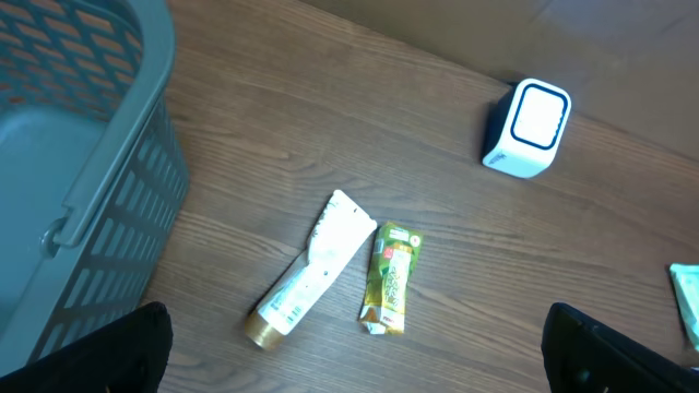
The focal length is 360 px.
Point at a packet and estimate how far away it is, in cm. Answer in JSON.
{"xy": [399, 240], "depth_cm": 45.6}
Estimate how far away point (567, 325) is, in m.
0.08
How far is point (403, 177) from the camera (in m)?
0.53
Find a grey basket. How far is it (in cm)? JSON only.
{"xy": [93, 168], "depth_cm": 19.5}
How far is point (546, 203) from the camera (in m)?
0.56
